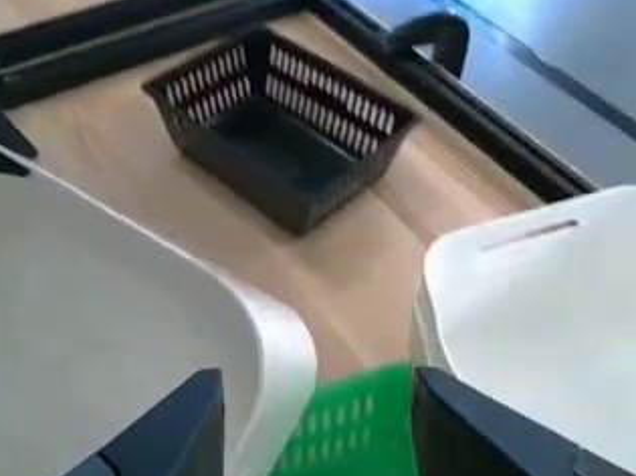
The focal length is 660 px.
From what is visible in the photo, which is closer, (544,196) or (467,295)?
(467,295)

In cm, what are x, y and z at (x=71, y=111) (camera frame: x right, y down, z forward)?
(-19.1, -9.7, 50.0)

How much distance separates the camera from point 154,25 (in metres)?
0.56

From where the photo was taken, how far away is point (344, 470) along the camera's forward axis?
0.33 meters

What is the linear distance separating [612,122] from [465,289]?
1.90 metres

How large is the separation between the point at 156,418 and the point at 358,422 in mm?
254

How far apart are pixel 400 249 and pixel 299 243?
6.5 cm

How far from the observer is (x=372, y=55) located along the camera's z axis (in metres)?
0.57

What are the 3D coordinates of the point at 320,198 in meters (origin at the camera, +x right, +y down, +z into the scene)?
(0.000, -0.023, 0.404)

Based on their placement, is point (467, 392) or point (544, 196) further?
point (544, 196)

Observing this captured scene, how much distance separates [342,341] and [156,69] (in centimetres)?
29.7

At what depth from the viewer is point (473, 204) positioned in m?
0.47

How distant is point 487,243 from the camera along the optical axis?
1.024ft

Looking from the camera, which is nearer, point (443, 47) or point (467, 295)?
point (467, 295)

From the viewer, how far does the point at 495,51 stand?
2238 mm

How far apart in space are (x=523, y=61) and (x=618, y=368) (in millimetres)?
2004

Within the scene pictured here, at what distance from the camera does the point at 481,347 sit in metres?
0.36

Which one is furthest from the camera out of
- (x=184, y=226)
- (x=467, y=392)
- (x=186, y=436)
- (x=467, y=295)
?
(x=184, y=226)

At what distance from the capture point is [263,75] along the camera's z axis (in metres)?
0.52

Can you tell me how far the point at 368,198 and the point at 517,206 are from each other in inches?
4.04

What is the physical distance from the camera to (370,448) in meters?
0.33

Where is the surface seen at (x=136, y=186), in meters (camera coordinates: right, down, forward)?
(-0.127, -0.036, 0.451)

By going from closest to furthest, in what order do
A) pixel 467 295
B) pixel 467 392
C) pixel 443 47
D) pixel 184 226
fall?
pixel 467 392 < pixel 467 295 < pixel 184 226 < pixel 443 47
